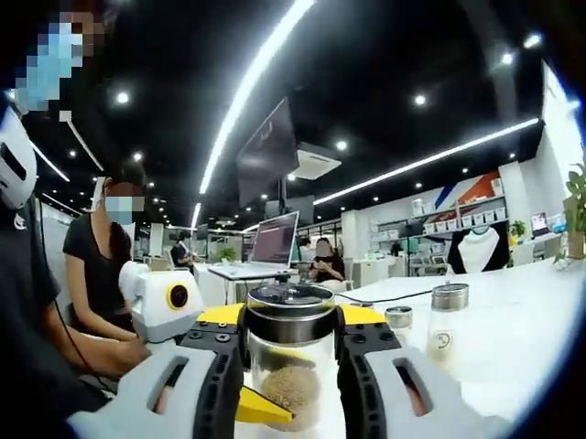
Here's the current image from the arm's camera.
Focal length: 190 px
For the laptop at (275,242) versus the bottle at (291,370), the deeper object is the laptop.
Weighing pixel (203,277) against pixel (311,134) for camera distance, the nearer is pixel (203,277).
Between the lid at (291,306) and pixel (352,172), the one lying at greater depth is pixel (352,172).
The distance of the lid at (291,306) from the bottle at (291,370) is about 0.04 metres.
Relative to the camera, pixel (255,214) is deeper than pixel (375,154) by 1.97 metres.
